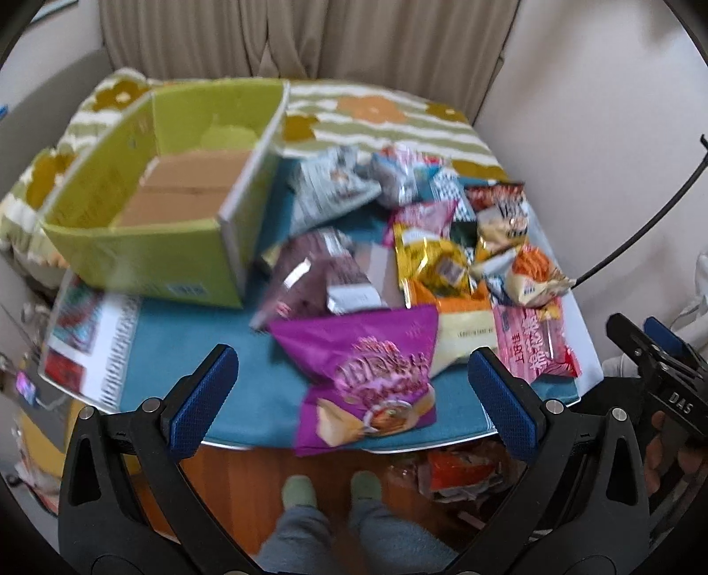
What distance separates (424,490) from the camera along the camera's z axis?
2.136 feet

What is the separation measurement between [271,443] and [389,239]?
0.269 meters

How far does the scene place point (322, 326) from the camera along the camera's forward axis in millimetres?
204

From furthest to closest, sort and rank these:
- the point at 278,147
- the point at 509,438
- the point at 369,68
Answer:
the point at 369,68, the point at 278,147, the point at 509,438

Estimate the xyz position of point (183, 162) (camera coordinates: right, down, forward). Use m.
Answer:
(-0.284, -0.182, 0.366)

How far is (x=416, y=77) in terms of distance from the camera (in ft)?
3.798

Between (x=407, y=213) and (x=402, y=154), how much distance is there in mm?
80

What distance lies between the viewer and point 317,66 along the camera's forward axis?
43.04 inches

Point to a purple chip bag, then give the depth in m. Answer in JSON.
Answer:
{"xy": [371, 376], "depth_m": 0.177}

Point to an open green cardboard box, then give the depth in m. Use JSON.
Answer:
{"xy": [154, 194], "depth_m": 0.320}

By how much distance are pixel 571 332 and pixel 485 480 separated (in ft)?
1.585

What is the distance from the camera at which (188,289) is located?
0.227m

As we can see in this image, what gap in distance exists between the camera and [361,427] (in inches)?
6.79

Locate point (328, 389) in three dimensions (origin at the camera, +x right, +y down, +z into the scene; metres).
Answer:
(-0.017, 0.083, 0.179)

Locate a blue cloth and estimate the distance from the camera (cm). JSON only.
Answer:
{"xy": [185, 335], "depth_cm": 23.8}

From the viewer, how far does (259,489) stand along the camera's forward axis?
25.76 inches

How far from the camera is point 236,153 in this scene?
391mm

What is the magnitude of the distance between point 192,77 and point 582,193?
186.0 centimetres

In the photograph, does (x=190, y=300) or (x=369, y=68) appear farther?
(x=369, y=68)

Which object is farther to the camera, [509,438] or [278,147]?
[278,147]
